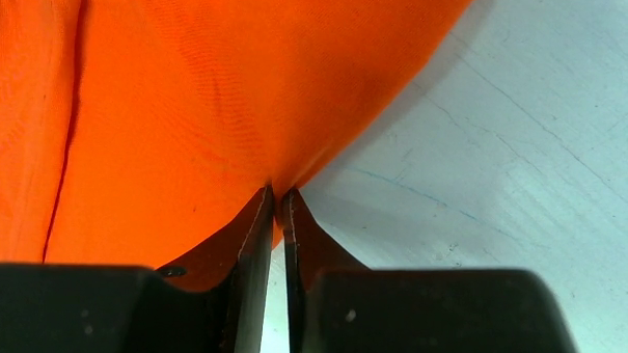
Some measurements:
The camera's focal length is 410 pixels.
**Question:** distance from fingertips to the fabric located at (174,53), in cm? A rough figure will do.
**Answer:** 6

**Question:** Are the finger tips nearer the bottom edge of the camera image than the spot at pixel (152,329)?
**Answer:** no

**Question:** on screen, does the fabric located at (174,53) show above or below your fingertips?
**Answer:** above

